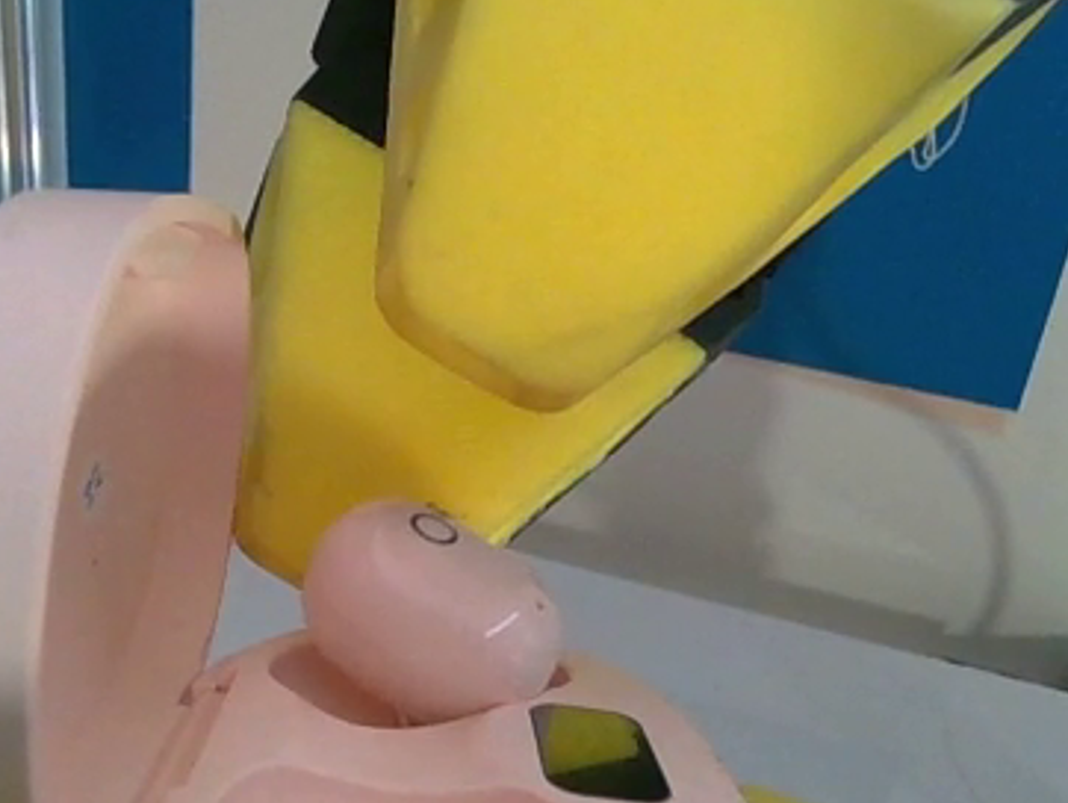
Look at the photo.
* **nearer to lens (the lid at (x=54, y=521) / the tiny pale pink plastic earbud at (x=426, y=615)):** the lid
